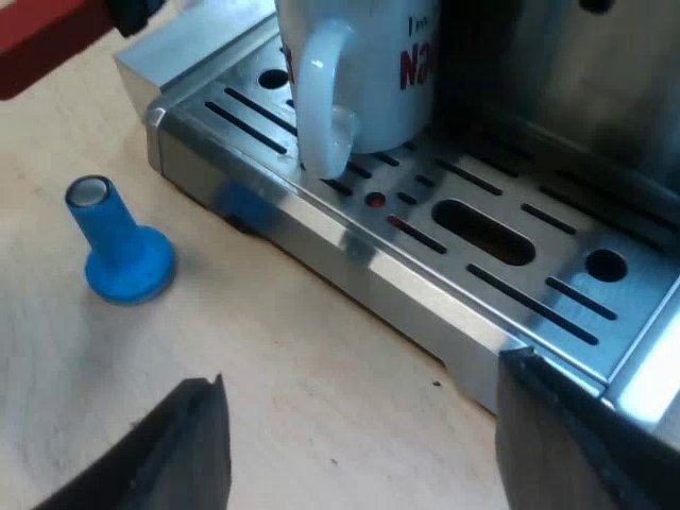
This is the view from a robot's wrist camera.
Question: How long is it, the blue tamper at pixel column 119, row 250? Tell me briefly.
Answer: End to end, the blue tamper at pixel column 119, row 250 spans about 2.9 inches.

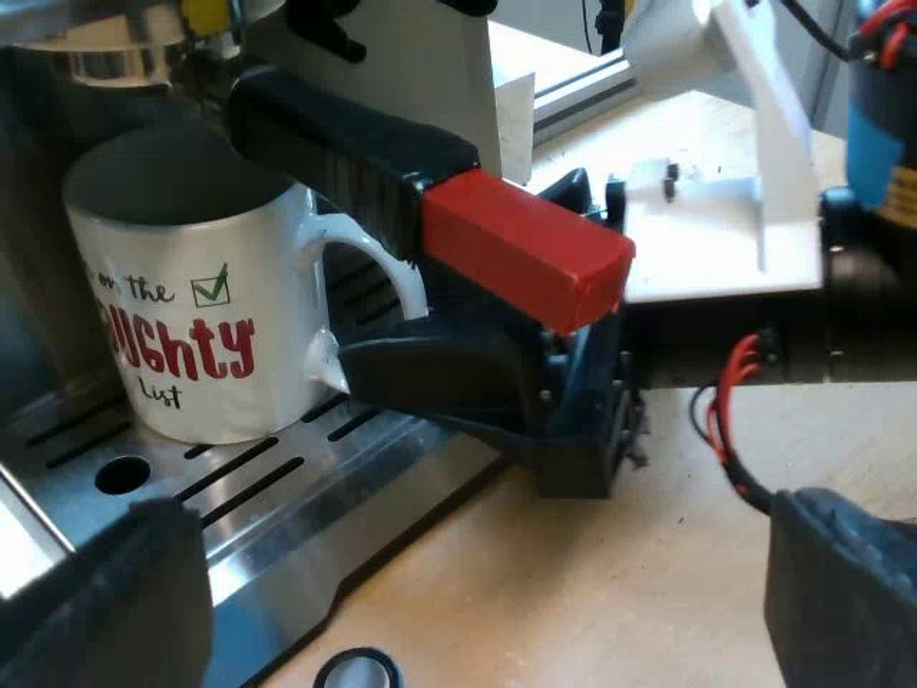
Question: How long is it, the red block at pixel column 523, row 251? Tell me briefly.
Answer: End to end, the red block at pixel column 523, row 251 spans about 1.9 inches.

